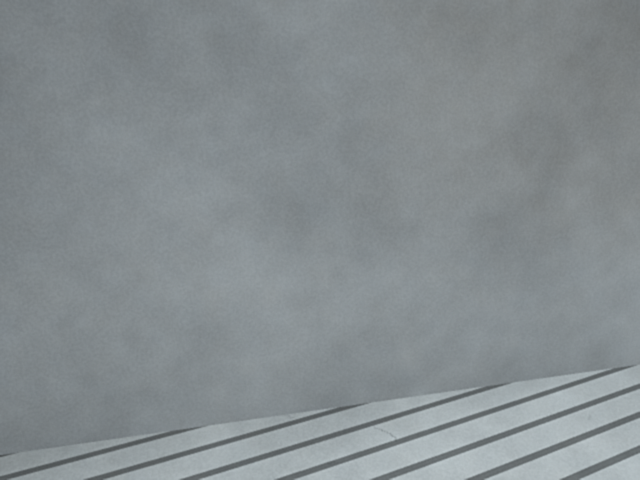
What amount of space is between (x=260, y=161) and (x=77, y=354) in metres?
0.087

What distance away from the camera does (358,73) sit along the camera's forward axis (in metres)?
0.154

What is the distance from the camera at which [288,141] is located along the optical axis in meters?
0.156

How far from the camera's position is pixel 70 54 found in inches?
5.33

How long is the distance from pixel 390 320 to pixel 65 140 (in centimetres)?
12.3

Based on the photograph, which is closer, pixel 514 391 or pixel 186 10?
pixel 186 10

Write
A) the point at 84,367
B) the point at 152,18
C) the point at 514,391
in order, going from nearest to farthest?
1. the point at 152,18
2. the point at 84,367
3. the point at 514,391

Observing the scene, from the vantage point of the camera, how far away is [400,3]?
15.1 centimetres

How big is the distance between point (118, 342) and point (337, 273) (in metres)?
0.077

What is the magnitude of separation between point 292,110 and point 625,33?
12.0 cm

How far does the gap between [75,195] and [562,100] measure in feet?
0.538

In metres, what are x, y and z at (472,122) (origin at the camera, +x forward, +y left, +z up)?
(0.168, -0.052, 0.040)

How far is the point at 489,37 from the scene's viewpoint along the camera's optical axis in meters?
0.160

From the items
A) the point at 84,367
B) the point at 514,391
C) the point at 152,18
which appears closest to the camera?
the point at 152,18

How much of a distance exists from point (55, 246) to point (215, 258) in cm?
4.8

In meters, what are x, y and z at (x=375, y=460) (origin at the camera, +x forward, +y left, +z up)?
(0.165, -0.019, -0.074)

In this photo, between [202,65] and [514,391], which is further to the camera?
[514,391]

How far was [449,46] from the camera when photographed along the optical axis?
0.158 meters

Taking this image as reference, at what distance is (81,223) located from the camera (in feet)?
0.491

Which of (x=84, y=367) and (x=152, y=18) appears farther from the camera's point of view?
(x=84, y=367)

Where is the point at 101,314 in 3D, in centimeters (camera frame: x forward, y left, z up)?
(15.9, 7.1, -2.4)

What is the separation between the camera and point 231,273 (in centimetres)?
16.5

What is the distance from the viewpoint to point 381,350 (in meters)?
0.188
